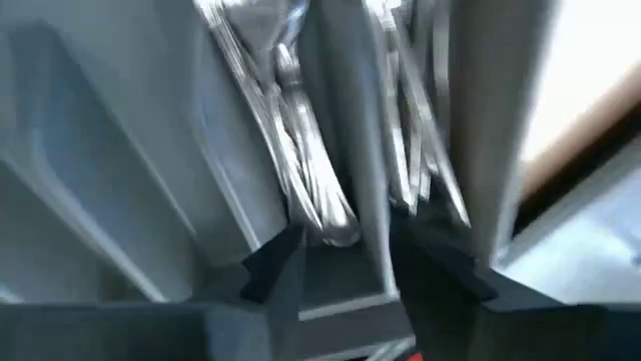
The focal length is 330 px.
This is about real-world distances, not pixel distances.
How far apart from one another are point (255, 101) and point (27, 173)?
122 mm

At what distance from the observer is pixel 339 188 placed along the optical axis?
0.567 ft

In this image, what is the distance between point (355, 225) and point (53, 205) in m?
0.16

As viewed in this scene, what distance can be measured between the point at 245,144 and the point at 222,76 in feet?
0.10

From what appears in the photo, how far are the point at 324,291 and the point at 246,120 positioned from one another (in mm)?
99

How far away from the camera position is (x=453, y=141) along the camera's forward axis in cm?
15.9

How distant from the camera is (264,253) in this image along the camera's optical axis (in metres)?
0.08

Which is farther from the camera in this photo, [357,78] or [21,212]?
[21,212]

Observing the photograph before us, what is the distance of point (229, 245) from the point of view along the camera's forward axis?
19.9cm

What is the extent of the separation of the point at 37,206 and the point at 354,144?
0.538ft

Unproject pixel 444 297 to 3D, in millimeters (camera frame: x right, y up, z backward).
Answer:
(27, -25, -70)

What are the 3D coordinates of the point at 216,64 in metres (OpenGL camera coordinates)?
(-0.042, 0.047, -0.131)

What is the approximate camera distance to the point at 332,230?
0.19 m

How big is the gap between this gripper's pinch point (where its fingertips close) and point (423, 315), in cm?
3.5

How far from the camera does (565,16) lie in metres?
0.14

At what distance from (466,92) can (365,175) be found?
0.06 m

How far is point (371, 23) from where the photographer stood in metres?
0.11

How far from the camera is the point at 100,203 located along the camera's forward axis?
0.448ft

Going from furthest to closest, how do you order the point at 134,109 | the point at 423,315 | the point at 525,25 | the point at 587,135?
1. the point at 587,135
2. the point at 134,109
3. the point at 525,25
4. the point at 423,315

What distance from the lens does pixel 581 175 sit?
0.613 ft

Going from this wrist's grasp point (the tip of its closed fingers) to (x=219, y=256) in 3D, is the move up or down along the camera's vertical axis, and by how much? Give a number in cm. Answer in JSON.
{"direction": "down", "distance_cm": 2.8}

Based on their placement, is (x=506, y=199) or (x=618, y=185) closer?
(x=506, y=199)

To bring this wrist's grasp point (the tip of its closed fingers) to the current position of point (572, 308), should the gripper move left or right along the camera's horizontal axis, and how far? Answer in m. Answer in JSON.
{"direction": "right", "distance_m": 0.021}

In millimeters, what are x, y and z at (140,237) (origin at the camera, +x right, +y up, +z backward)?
(-86, -26, -154)

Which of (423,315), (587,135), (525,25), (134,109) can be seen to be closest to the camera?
(423,315)

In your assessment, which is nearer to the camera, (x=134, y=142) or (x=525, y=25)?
(x=525, y=25)

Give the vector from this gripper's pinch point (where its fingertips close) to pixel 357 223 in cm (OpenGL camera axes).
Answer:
(1.0, -0.5, -7.6)
